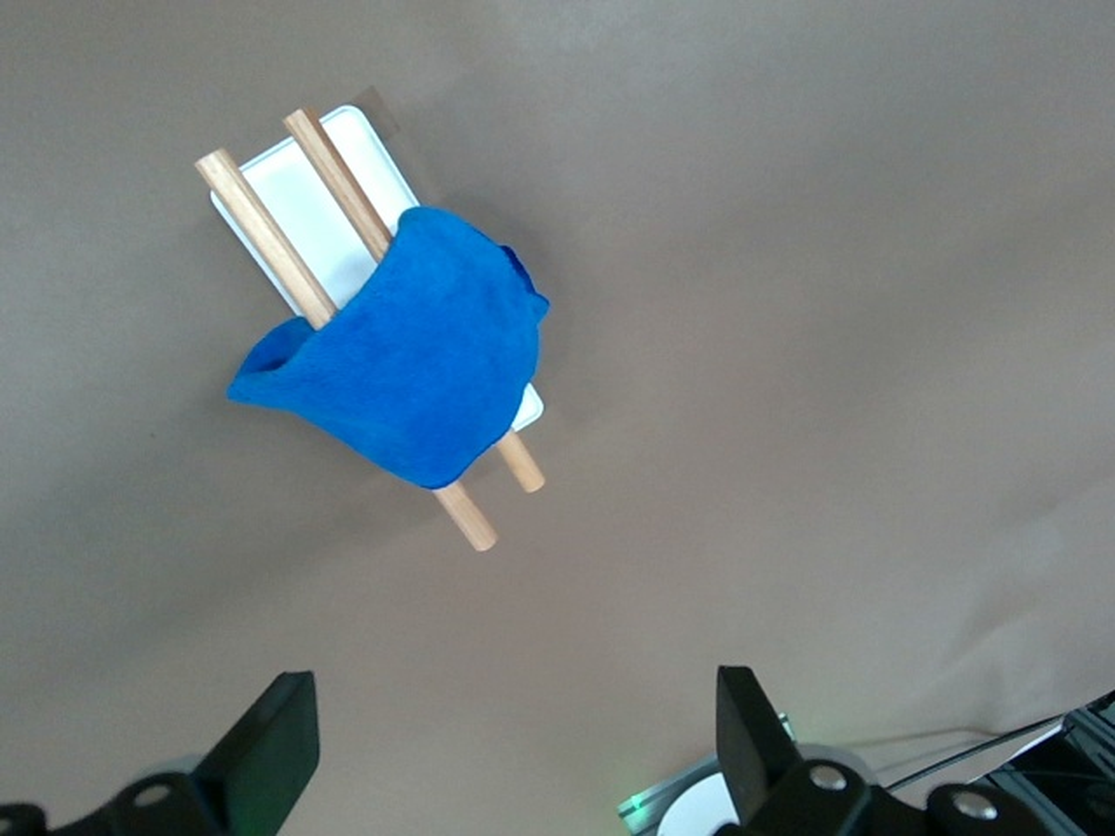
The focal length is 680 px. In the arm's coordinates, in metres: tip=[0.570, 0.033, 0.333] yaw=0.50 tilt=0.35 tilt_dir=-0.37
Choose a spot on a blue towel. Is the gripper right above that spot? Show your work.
Blue towel: at (415, 375)
Going straight down, the gripper lands at: (451, 413)
Error right in the picture ≈ -0.016 m
Error up in the picture ≈ 0.023 m
Picture right, in the arm's axes = (cos(yaw), sin(yaw)) = (cos(0.50), sin(0.50)) = (0.878, 0.479)
Picture up, in the arm's axes = (-sin(yaw), cos(yaw)) = (-0.479, 0.878)
Move = error right * picture right + error up * picture up = -0.016 * (0.878, 0.479) + 0.023 * (-0.479, 0.878) = (-0.025, 0.013) m
Goal = tip + move = (0.570, 0.033) + (-0.025, 0.013) = (0.545, 0.046) m
Length of the move = sqrt((-0.025)^2 + 0.013^2) = 0.028 m
Lined up (within 0.02 m)? 0.028 >= 0.02, so no
